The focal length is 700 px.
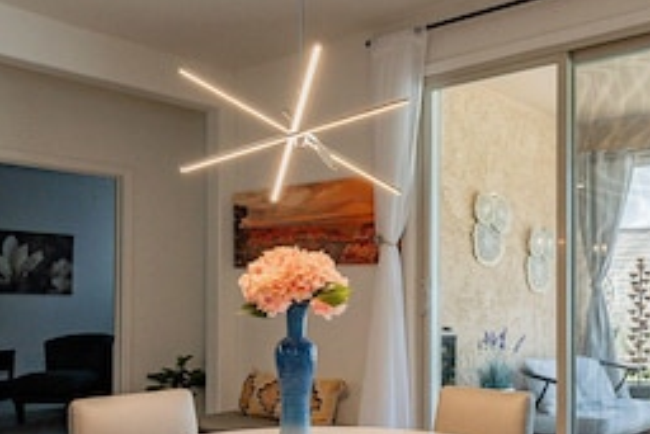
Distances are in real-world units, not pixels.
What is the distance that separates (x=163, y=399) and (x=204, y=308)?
114 inches

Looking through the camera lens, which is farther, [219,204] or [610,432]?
[219,204]

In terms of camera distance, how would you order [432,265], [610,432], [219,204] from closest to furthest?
[610,432] < [432,265] < [219,204]

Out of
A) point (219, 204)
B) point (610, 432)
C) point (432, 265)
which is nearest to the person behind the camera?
point (610, 432)

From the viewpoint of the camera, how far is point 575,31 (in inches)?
126

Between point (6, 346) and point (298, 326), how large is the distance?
5.02m

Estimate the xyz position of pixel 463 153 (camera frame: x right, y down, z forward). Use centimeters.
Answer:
(95, -42, 461)

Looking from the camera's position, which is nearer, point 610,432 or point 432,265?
point 610,432

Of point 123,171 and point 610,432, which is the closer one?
point 610,432

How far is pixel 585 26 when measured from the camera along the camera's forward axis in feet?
10.3

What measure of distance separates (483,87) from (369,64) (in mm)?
929

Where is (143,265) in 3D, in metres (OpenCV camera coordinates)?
(-1.20, 0.37, 5.31)

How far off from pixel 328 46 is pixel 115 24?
46.8 inches

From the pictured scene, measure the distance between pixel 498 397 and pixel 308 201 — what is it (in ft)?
7.43

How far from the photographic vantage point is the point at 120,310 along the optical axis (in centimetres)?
520

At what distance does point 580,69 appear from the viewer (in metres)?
3.24

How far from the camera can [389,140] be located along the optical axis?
3.89 m

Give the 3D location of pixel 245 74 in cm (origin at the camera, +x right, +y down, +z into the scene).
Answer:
(-47, -94, 510)

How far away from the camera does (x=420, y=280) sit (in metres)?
3.86

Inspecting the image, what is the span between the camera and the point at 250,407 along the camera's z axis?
4.38 m

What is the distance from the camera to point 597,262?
3085 mm

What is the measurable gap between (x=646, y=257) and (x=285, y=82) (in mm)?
2678

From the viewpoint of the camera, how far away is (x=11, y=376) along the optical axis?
632 centimetres
